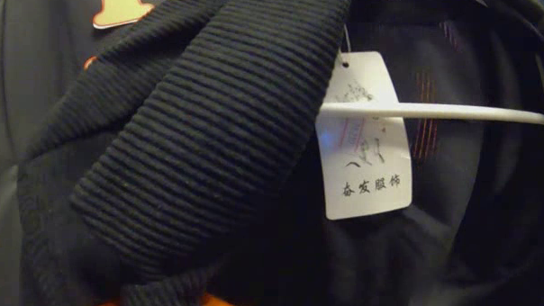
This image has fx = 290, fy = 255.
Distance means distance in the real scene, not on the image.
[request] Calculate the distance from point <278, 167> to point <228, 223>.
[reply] about 2.4 centimetres
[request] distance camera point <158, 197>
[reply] about 7.4 centimetres
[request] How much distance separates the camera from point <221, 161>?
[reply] about 8.0 centimetres
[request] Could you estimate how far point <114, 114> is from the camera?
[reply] about 9.8 centimetres
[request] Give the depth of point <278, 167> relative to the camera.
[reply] about 8.8 centimetres
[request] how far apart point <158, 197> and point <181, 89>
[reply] about 3.7 centimetres
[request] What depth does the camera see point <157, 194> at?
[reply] about 7.4 centimetres
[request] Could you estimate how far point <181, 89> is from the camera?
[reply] about 8.1 centimetres
